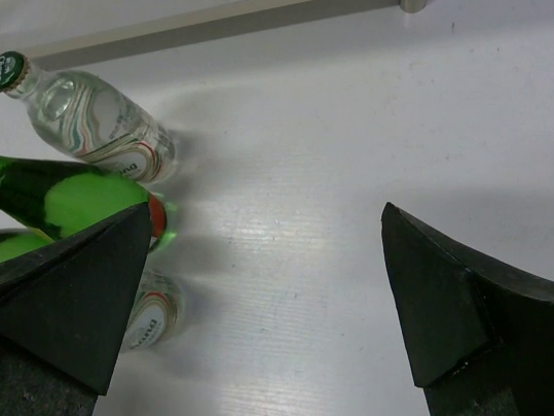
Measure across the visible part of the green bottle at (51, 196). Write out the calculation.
True span ≈ 5.2 cm
Edge pixels: (43, 237), (58, 162)
Span in the image = √((58 − 43)² + (237 − 162)²) = 76 px
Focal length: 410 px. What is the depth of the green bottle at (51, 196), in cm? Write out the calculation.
Depth = focal length × true span ÷ span in the image = 410 × 5.2 ÷ 76 = 28.1 cm
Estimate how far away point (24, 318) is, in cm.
7.8
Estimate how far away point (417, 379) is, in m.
0.11
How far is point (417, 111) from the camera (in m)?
0.34
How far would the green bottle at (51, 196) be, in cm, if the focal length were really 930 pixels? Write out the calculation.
Depth = focal length × true span ÷ span in the image = 930 × 5.2 ÷ 76 = 63.6 cm
